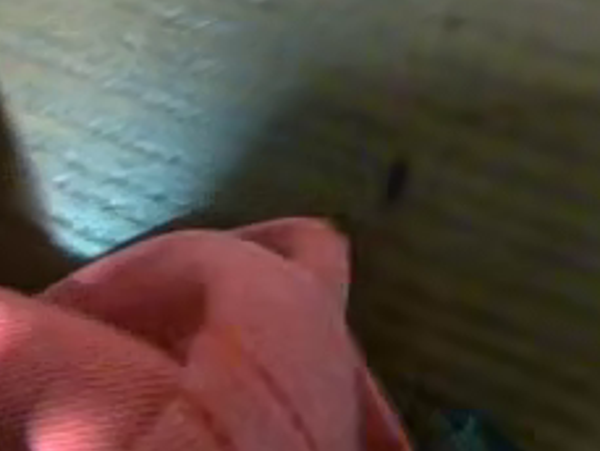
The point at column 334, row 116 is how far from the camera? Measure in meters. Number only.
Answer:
0.10
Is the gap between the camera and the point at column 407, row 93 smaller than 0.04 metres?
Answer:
No.
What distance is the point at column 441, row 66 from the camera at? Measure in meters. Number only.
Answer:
0.10
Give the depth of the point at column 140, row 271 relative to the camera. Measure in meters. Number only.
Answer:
0.09
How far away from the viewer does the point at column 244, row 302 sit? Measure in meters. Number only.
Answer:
0.09
